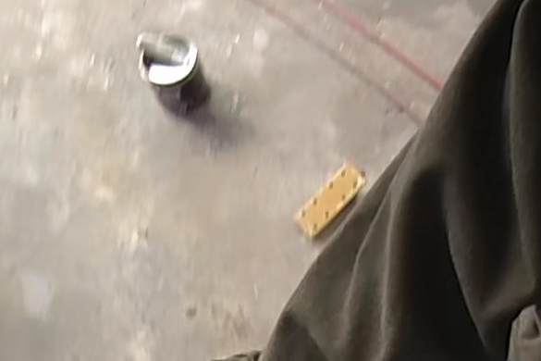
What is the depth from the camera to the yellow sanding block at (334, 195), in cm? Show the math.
Edge pixels: (360, 170), (301, 229)
True size across the line of sight ≈ 20.6 cm
Size in pixels = √((360 - 301)² + (229 - 170)²) = 83 px
Focal length ≈ 630 px
Depth = focal length · true size / size in pixels = 630 · 20.6 / 83 = 156.4 cm
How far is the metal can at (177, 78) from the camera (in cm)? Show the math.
Edge pixels: (173, 34), (173, 112)
True size across the line of sight ≈ 20.7 cm
Size in pixels = 112 - 34 = 78 px
Depth = focal length · true size / size in pixels = 630 · 20.7 / 78 = 167.2 cm
